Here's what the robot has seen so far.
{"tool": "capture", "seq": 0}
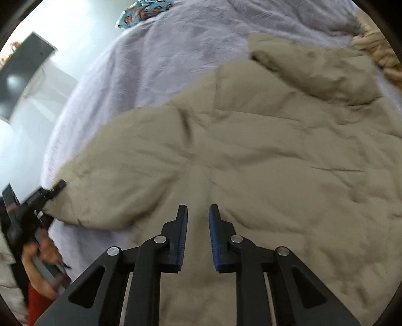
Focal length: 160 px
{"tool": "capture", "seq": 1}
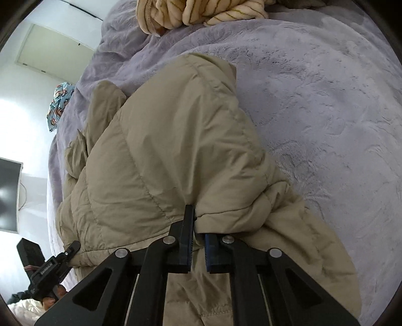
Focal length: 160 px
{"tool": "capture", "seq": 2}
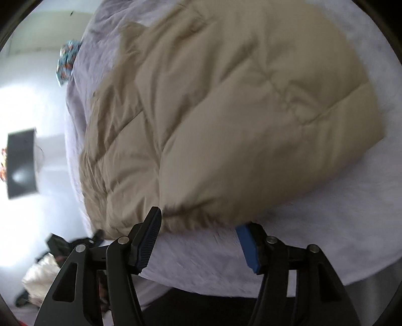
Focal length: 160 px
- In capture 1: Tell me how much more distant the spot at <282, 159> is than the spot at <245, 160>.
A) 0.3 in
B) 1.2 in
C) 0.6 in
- B) 1.2 in
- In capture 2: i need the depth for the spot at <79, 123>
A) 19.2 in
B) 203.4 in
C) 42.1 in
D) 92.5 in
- A) 19.2 in
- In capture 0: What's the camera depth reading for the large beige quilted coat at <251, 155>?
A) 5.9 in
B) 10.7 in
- A) 5.9 in
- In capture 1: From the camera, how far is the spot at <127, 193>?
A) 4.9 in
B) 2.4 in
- A) 4.9 in
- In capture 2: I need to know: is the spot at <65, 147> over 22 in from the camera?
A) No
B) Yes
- B) Yes
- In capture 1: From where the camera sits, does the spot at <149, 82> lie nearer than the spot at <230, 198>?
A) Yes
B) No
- B) No
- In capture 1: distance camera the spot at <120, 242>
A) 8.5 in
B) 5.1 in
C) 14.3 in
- B) 5.1 in
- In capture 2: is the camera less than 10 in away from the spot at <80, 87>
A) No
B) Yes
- A) No
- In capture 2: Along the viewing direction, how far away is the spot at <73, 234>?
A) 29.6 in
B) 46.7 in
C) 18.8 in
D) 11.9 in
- B) 46.7 in
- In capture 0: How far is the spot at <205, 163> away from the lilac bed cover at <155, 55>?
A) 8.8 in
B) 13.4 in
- B) 13.4 in
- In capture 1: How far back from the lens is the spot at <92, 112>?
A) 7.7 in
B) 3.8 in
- A) 7.7 in
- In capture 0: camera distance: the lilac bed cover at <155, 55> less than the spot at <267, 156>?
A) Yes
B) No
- B) No
